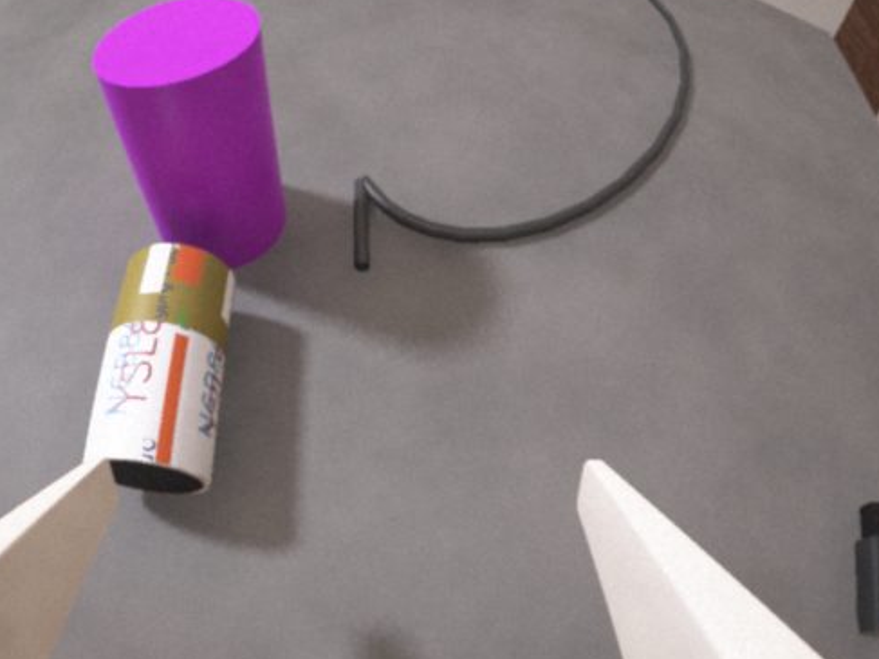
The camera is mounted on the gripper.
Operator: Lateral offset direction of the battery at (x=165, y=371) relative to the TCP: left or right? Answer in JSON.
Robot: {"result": "left"}
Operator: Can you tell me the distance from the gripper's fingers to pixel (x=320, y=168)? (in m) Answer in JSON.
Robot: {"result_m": 0.145}
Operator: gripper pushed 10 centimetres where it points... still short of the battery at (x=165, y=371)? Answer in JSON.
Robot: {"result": false}
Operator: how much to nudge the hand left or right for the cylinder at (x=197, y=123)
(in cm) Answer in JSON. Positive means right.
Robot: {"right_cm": -3.9}
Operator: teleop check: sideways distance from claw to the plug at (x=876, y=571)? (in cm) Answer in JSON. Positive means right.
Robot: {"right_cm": 16.4}
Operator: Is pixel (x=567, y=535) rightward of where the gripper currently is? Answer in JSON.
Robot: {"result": true}
